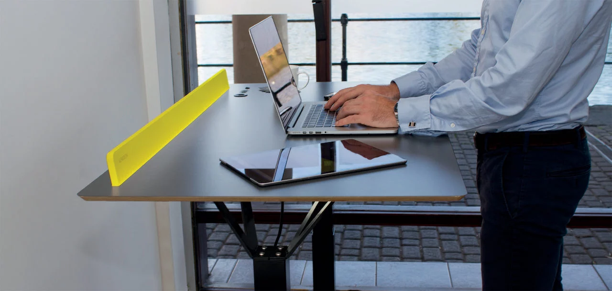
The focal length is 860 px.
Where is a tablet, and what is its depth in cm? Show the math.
Position in the image: (309, 161)
Opposite edges: (221, 163), (404, 159)
Size in the image = √((404 − 221)² + (163 − 159)²) = 183 px
Physical size ≈ 35.8 cm
Depth = focal length × physical size ÷ size in the image = 860 × 35.8 ÷ 183 = 168.2 cm
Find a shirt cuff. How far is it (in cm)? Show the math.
Position in the image: (414, 113)
Opposite edges: (405, 131), (423, 95)
Size in the image = √((423 − 405)² + (131 − 95)²) = 40 px
Physical size ≈ 8.7 cm
Depth = focal length × physical size ÷ size in the image = 860 × 8.7 ÷ 40 = 187.0 cm
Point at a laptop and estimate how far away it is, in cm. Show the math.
Position in the image: (290, 94)
Opposite edges: (248, 30), (334, 134)
Size in the image = √((334 − 248)² + (134 − 30)²) = 135 px
Physical size ≈ 31.4 cm
Depth = focal length × physical size ÷ size in the image = 860 × 31.4 ÷ 135 = 200.0 cm
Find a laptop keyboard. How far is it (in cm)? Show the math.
Position in the image: (319, 117)
Opposite edges: (304, 120), (335, 116)
Size in the image = √((335 − 304)² + (120 − 116)²) = 31 px
Physical size ≈ 7.2 cm
Depth = focal length × physical size ÷ size in the image = 860 × 7.2 ÷ 31 = 199.7 cm
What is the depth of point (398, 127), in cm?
187.6
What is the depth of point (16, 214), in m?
1.82
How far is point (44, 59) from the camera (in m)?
1.90
